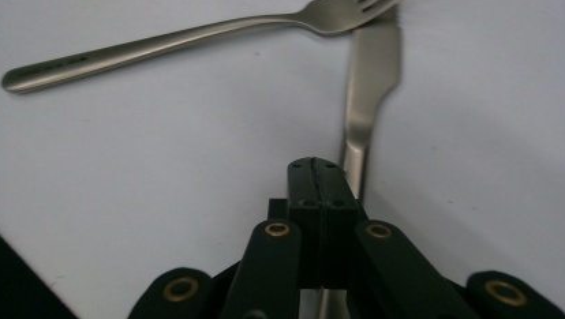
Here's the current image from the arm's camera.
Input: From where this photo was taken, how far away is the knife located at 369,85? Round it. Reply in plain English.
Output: The camera is 0.12 m from the knife located at 369,85.
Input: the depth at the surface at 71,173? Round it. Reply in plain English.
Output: Somewhere near 0.12 m.
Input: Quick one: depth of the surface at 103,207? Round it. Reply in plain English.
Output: Estimated at 0.11 m.
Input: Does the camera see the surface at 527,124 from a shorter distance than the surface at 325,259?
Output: no
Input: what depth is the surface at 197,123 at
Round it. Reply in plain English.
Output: Looks like 0.12 m.
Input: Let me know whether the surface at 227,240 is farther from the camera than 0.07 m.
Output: yes
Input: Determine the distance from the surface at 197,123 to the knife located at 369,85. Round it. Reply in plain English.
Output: 0.07 m or so.
